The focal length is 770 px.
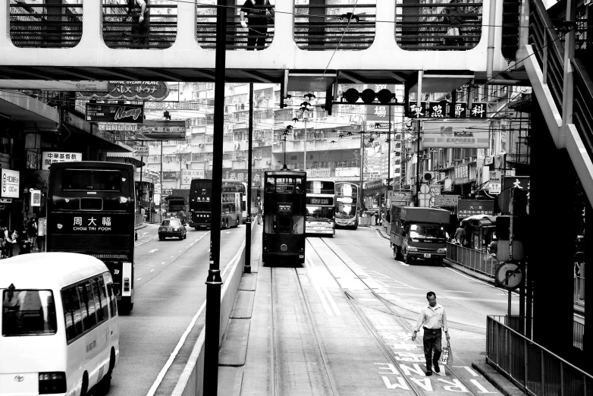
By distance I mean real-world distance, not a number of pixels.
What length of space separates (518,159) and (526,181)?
9.38 m

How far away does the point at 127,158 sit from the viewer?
78.6m

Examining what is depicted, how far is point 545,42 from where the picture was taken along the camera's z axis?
42.1 ft

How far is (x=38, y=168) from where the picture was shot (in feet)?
147

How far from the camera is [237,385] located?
14.4 meters

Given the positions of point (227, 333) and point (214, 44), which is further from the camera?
point (227, 333)

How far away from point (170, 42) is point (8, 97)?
22.6m

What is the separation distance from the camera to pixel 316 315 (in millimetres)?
23844

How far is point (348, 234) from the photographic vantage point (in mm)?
67062

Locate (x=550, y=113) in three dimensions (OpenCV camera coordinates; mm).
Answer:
(4243, -1410, 12914)

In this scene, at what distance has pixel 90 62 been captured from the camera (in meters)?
13.6

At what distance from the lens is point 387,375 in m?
15.4

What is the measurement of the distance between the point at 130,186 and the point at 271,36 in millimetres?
8802

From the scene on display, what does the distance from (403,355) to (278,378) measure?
12.3ft

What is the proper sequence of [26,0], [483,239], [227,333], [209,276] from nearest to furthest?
[209,276], [227,333], [26,0], [483,239]

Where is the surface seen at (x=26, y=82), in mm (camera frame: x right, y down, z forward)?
(-8576, -3668, 24562)

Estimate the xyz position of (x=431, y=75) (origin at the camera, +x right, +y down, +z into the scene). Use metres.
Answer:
(2.32, -2.11, 13.35)

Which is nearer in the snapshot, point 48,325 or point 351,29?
point 48,325

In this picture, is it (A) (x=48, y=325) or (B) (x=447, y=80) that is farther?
(B) (x=447, y=80)

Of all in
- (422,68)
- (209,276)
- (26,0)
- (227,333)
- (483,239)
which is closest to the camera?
(209,276)

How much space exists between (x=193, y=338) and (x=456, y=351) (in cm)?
622

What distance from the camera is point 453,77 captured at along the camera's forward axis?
1334 cm

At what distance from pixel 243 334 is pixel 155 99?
1539 centimetres
